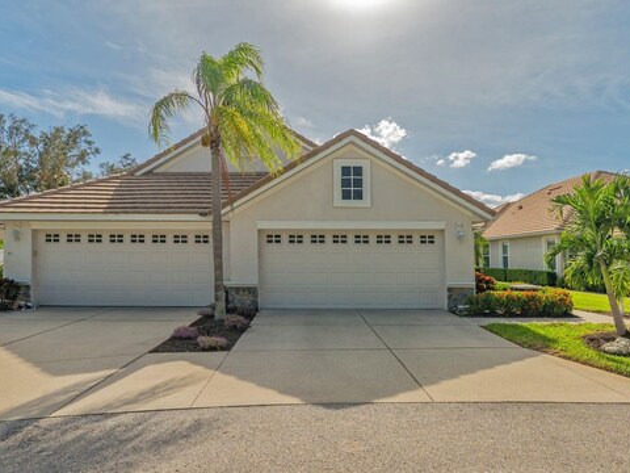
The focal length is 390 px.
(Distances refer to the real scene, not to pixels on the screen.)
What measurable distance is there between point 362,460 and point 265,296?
855 centimetres

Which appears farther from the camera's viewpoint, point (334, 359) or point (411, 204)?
point (411, 204)

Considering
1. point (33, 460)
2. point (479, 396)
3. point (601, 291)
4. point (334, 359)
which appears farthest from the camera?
point (601, 291)

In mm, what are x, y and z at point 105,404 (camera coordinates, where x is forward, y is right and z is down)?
(4701, -2504, 1999)

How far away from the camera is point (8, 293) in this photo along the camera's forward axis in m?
11.6

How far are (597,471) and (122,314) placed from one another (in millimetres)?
10759

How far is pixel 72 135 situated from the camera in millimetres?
31921

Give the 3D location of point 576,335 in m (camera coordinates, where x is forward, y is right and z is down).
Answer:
(8.28, 5.46, 2.07)

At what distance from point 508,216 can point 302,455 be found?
86.3 feet

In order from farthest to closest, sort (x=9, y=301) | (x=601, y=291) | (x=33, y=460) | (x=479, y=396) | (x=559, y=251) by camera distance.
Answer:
(x=601, y=291), (x=9, y=301), (x=559, y=251), (x=479, y=396), (x=33, y=460)

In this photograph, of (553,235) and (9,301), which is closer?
(9,301)

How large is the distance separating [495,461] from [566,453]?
0.73 metres

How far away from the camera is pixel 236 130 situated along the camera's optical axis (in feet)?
27.5

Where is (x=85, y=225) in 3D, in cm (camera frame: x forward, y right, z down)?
(1207, -703, -34)

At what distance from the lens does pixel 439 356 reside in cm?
682

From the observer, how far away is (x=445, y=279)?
1165 cm

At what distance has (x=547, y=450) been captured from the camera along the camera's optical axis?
3702 mm

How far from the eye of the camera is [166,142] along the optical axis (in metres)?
8.94

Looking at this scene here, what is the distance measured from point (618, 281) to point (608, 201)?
154 centimetres

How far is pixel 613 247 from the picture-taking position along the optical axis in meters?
7.30

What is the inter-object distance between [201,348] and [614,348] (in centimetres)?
733

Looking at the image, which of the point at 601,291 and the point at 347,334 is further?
the point at 601,291

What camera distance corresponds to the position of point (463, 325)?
9.57 m
